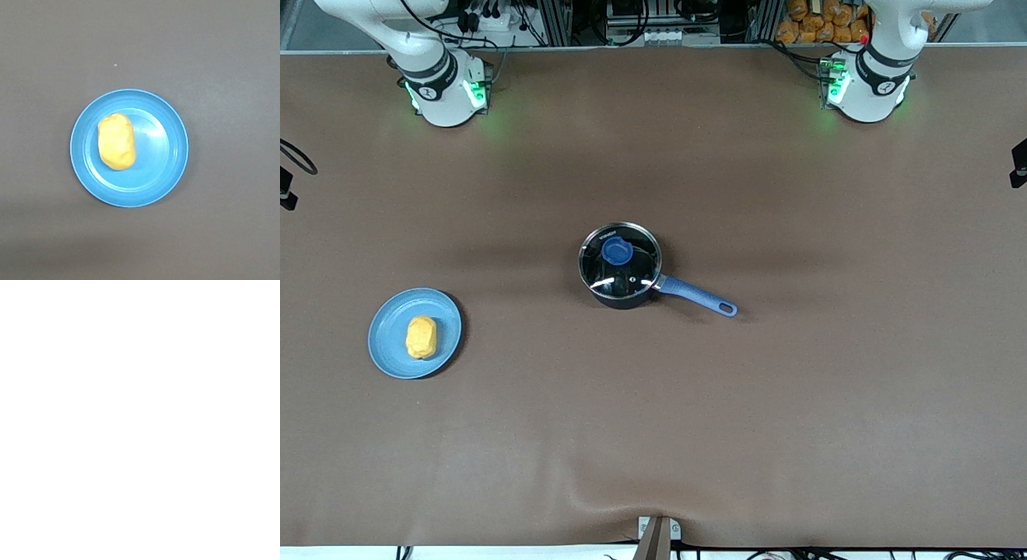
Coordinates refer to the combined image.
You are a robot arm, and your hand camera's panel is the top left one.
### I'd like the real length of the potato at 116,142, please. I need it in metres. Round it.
0.09 m

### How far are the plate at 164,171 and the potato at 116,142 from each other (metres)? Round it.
0.10 m

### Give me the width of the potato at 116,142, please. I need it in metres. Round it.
0.06 m

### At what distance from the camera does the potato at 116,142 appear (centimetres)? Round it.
54 cm

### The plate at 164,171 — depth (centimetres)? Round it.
58 cm

